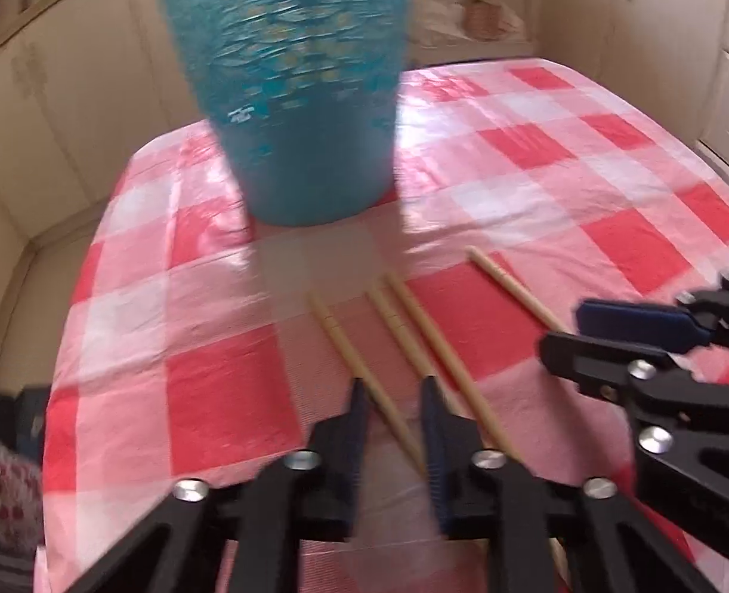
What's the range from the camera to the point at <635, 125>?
The camera is separated from the point at <635, 125> by 243mm.
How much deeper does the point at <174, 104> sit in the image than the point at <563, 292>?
Seen from the camera, the point at <174, 104> lies further off than the point at <563, 292> by about 681mm.
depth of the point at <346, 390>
From the viewpoint of this photo, the point at <346, 390> is 132mm away.
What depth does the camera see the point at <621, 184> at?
The distance from the camera to the point at <621, 184> comes out to 193mm.
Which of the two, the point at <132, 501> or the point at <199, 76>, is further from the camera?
Between the point at <132, 501> and the point at <199, 76>, the more distant from the lens is the point at <199, 76>.
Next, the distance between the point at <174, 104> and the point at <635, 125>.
In the real scene, the point at <174, 104> and the point at <635, 125> are separated by 1050mm, point to point.
